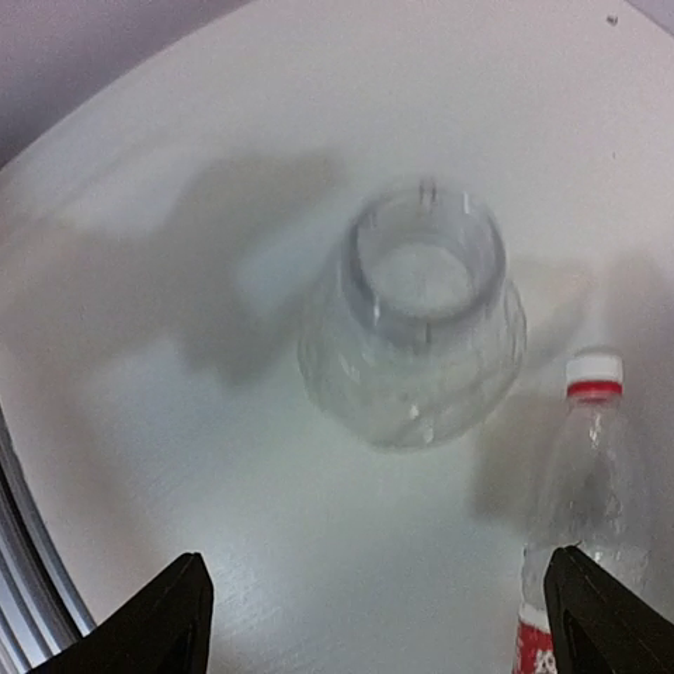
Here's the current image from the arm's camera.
Question: Seen through the front of a slide of this image, which side holds the white cap at (590, 365), right or left?
Answer: Right.

Question: Sweeping upward from the bottom border of the picture, would the bottle at (593, 504) be reached before the white cap at (590, 365)?
Answer: Yes.

Question: Would turning the camera left reduce the error in centring the white cap at (590, 365)?
Answer: No.

